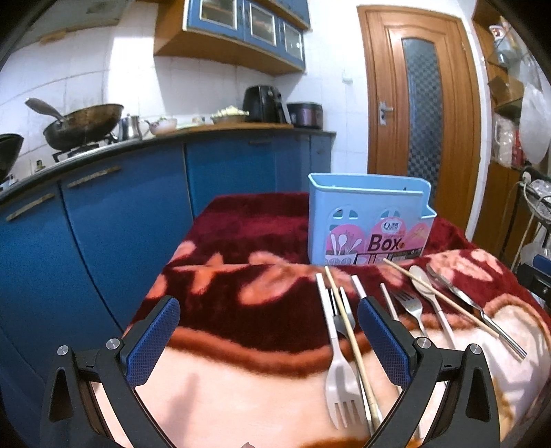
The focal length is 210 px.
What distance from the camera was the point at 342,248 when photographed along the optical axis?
0.844 ft

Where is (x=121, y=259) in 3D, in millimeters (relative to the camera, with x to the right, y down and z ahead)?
(-408, 65, 477)

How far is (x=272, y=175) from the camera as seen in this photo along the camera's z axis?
96.7 centimetres

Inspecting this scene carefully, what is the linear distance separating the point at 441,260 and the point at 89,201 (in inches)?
28.27

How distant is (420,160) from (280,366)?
156.5cm

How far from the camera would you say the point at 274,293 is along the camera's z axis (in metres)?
0.22

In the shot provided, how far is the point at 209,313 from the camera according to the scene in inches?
7.83

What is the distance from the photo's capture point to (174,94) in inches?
34.76

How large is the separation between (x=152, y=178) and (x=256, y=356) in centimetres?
53.6

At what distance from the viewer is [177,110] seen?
938 millimetres

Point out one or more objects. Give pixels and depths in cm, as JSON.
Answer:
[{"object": "blanket-covered worktop", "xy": [241, 345], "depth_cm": 16.5}, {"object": "bamboo chopstick", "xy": [351, 341], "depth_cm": 15.4}]

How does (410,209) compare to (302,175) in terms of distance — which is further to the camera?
(302,175)

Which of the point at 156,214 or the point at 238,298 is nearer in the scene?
the point at 238,298

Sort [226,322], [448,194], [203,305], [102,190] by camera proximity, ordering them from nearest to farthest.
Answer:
[226,322]
[203,305]
[102,190]
[448,194]

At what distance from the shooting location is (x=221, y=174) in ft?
2.34

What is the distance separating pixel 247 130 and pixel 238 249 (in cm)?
60.5

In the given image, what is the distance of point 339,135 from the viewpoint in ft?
4.66

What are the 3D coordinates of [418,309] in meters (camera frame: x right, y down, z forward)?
(0.148, 0.074, 0.166)
